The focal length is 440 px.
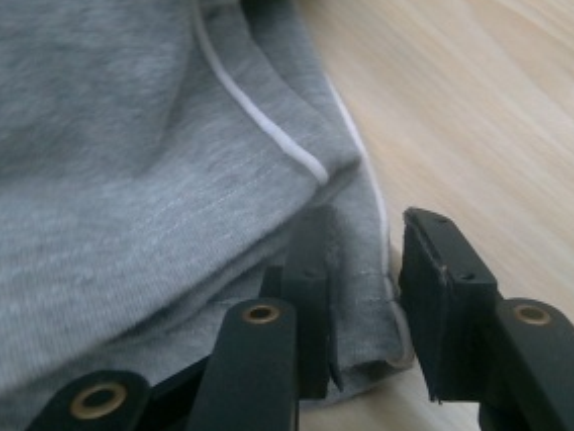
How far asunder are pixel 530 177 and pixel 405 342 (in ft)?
0.226

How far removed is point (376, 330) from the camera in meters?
0.093

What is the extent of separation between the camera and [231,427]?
47mm

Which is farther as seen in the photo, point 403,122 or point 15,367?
point 403,122

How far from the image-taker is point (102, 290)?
0.316 ft

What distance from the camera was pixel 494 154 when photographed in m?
0.126

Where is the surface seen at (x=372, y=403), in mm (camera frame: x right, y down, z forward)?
(20, 43, 98)

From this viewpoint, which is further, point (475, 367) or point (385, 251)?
point (385, 251)

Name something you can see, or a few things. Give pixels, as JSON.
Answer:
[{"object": "thin white cord", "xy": [249, 110]}]

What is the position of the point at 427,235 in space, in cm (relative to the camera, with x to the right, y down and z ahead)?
(2.7, 0.4, 8.3)

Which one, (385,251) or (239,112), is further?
(239,112)

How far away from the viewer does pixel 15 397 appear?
9.2 centimetres

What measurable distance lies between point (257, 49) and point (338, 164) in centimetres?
5.0

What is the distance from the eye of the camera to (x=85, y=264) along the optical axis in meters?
0.099

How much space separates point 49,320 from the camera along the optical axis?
0.094m

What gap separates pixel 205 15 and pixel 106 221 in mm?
70

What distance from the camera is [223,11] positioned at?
0.450 feet

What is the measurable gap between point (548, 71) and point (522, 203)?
0.165 ft
